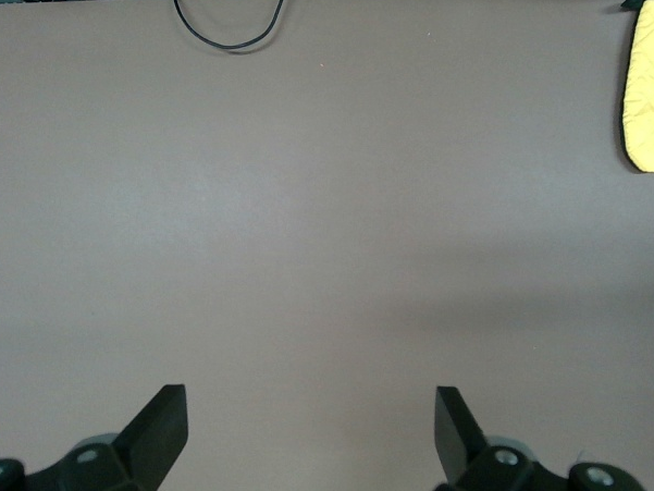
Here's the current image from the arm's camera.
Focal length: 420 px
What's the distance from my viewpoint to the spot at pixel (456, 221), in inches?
23.4

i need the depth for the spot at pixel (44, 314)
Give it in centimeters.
62.5

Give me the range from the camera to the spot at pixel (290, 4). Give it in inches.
23.2

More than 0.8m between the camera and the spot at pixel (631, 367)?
no

